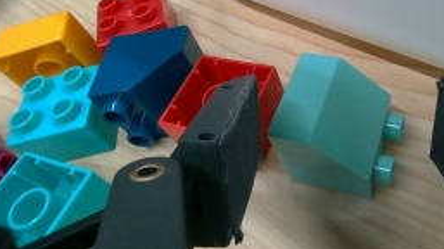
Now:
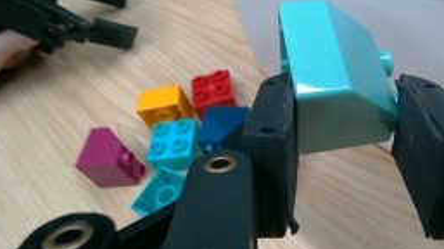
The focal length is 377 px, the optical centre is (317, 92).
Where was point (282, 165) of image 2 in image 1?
on the gripper
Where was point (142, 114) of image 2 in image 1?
[4, 66]
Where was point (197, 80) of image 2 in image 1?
[106, 3]
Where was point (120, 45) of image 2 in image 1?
out of view
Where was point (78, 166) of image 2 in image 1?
out of view
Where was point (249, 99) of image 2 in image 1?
[199, 30]
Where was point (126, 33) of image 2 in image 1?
out of view
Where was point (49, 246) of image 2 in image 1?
on the gripper
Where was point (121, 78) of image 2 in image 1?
[1, 28]
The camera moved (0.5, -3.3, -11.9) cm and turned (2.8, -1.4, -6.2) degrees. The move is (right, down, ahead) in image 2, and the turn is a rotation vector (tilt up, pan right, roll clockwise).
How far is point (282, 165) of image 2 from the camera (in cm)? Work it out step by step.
Match in image 1: it moves with the camera, so can't triangulate
Depth by eye ~ 7.4 cm
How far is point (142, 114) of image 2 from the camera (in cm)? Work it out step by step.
Match in image 1: (4, 66)
Lens distortion: small
With the camera's turn undone = (4, 66) rotated by (-2.8, 1.4, 6.2) degrees = (24, 52)
Shift in x = 24 - 142 = -118 px
Pixels from centre = 24 - 317 = -293 px
Depth = (focal length * move right - pixels from centre * move ahead) / shift = (377 * 0.5 - (-293) * (-11.9)) / (-118) = (188.5 - 3486.7) / (-118) = -3298.2 / (-118) = 28.0 cm
